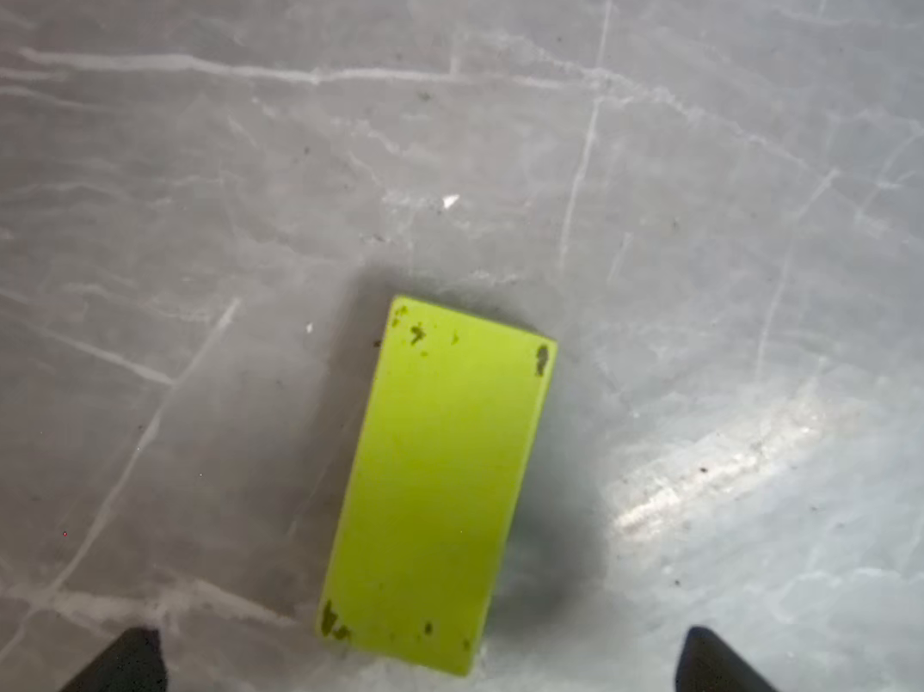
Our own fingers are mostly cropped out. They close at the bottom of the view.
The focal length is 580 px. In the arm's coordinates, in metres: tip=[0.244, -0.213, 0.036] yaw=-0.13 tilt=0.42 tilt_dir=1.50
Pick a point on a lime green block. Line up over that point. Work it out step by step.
Lime green block: pixel (437, 486)
Going straight down, the gripper lands at: (416, 628)
Error right in the picture ≈ 0.004 m
Error up in the picture ≈ 0.025 m
Picture right, in the arm's axes = (cos(yaw), sin(yaw)) = (cos(-0.13), sin(-0.13)) = (0.992, -0.130)
Picture up, in the arm's axes = (-sin(yaw), cos(yaw)) = (0.130, 0.992)
Move = error right * picture right + error up * picture up = 0.004 * (0.992, -0.130) + 0.025 * (0.130, 0.992) = (0.007, 0.024) m
New position = tip + move = (0.244, -0.213) + (0.007, 0.024) = (0.251, -0.189) m
Length of the move = sqrt(0.007^2 + 0.024^2) = 0.025 m
Lined up before the move (within 0.02 m)? 0.025 >= 0.02, so no
